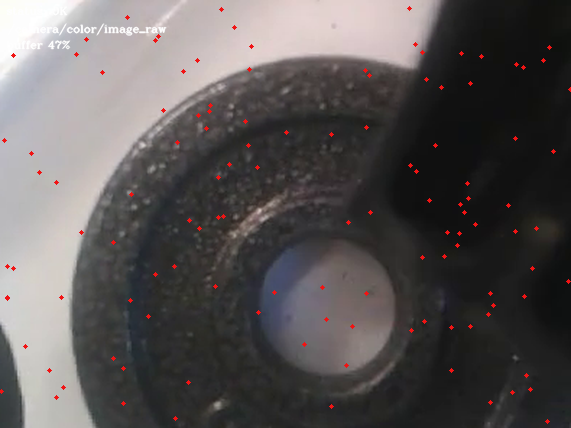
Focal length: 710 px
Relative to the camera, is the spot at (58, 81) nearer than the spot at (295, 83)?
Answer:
no
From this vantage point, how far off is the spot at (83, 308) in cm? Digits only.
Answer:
12
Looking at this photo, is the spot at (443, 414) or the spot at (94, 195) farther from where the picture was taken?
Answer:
spot at (94, 195)
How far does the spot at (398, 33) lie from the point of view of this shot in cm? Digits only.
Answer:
14
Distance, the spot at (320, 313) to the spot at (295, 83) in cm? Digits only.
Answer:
4
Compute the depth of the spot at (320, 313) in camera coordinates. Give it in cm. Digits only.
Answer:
13
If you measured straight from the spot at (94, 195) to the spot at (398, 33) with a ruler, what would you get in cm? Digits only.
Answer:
7
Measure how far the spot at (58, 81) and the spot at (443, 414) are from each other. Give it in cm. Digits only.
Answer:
10
